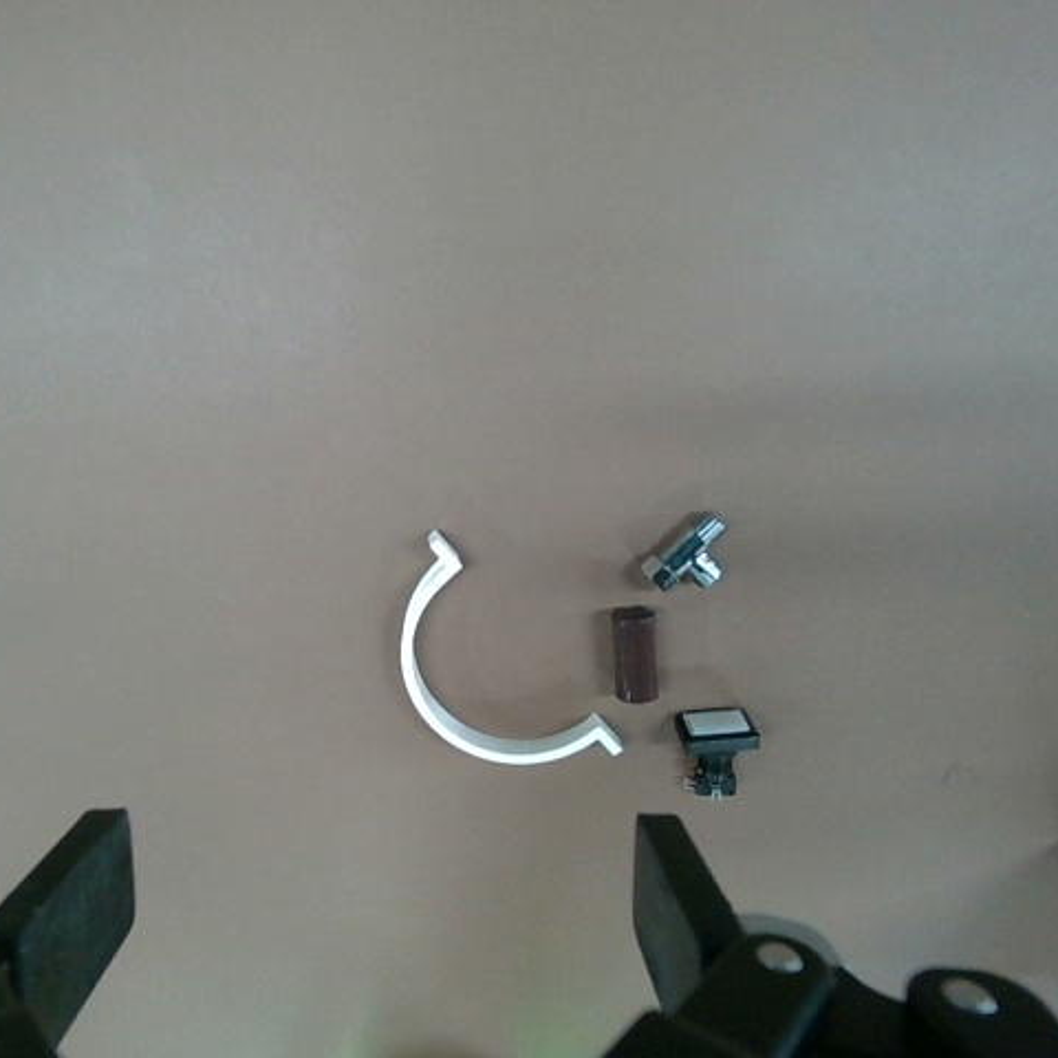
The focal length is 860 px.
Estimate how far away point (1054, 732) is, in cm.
60.3
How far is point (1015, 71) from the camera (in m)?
0.506
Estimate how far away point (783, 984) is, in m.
0.100
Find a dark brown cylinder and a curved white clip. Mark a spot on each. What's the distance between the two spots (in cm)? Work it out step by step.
Dark brown cylinder: at (633, 622), depth ≈ 56.5 cm
Curved white clip: at (505, 750), depth ≈ 59.8 cm
Difference in the image plane ≈ 12.4 cm
Depth difference = 59.8 - 56.5 = 3.3 cm
Distance = √(difference in the image plane² + depth difference²) = √(12.4² + 3.3²) = 12.8 cm
